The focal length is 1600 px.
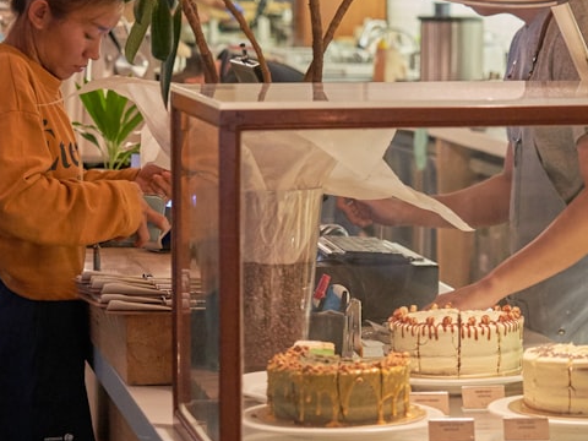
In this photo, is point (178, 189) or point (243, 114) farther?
point (178, 189)

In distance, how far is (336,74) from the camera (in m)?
8.33

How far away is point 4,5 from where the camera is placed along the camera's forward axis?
6.93 m

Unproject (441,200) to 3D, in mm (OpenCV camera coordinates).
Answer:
(189, -26, 2047)

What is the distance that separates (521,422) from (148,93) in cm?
90

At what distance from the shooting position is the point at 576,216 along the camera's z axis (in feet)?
6.27

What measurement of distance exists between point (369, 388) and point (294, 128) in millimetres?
349

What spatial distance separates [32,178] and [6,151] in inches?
2.2

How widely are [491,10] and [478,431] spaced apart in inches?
24.7

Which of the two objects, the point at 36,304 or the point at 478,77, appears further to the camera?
the point at 478,77

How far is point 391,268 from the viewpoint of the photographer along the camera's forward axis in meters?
2.06

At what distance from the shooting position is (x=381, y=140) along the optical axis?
1.80m

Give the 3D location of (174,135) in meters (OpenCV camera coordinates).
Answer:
(-0.16, -0.11, 2.14)

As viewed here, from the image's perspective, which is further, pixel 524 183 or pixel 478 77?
pixel 478 77

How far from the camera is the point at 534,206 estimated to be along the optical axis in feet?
6.35

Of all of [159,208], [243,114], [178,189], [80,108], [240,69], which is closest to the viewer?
[243,114]

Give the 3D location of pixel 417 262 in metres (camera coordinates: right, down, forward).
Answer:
(0.16, 0.05, 2.05)

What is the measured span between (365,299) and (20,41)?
2.62 feet

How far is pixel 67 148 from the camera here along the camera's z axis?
2.50 m

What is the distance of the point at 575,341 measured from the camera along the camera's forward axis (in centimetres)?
194

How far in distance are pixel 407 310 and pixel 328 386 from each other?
21cm

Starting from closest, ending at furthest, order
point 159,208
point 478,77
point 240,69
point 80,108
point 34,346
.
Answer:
point 34,346, point 159,208, point 240,69, point 80,108, point 478,77

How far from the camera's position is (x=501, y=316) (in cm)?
201
